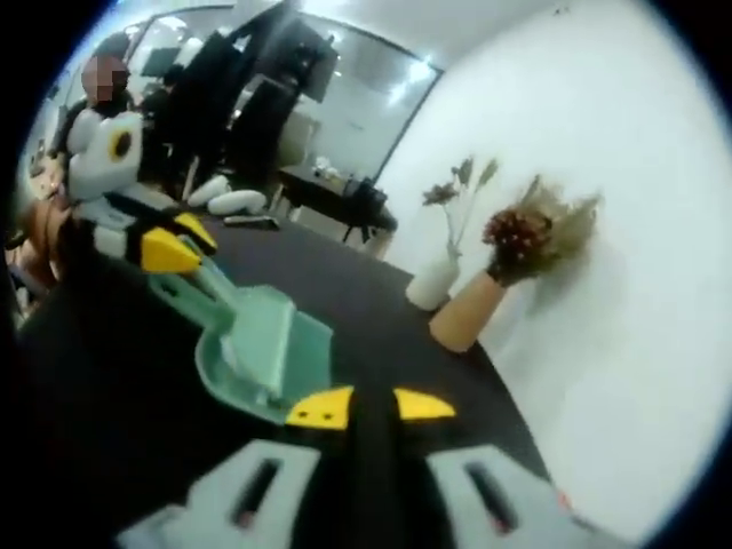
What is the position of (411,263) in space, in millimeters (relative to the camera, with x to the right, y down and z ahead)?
(138, -50, 934)

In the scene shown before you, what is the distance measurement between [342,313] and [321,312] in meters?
0.032

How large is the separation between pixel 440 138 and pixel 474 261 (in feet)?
2.956

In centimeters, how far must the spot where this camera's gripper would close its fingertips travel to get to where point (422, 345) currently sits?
24.2

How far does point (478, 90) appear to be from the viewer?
88.9cm

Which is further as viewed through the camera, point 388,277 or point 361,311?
point 388,277

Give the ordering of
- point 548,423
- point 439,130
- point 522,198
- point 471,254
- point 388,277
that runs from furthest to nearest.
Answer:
point 439,130, point 471,254, point 388,277, point 522,198, point 548,423

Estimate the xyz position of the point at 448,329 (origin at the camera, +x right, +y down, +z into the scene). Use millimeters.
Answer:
(119, 88, 375)

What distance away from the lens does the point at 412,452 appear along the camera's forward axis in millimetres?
63

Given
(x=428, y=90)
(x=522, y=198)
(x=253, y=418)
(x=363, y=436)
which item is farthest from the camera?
(x=428, y=90)

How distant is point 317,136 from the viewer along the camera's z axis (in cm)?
191.6

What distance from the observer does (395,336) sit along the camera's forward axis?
342 mm

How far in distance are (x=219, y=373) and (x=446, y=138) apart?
1.303 metres

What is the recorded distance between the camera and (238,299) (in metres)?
0.170

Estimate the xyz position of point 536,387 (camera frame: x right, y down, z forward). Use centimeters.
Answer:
(27.0, 18.6, 30.6)

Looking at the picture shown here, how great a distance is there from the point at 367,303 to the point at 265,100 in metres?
0.905

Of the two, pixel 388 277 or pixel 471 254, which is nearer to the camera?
pixel 388 277

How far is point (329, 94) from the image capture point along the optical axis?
5.703 feet

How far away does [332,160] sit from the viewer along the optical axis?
2.043m

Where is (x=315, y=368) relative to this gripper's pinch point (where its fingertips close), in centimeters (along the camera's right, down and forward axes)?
(-7.0, 3.4, 8.9)

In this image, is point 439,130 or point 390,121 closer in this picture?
point 439,130

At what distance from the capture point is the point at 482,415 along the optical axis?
0.268 metres

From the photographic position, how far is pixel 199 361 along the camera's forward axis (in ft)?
0.436

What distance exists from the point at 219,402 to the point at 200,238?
12.8 centimetres

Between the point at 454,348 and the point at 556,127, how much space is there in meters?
0.613

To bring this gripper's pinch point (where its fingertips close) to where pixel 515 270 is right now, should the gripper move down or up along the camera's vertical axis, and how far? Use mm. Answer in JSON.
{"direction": "up", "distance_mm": 64}

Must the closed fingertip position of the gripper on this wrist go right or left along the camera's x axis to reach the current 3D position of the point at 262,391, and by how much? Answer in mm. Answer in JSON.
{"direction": "left", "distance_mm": 103}
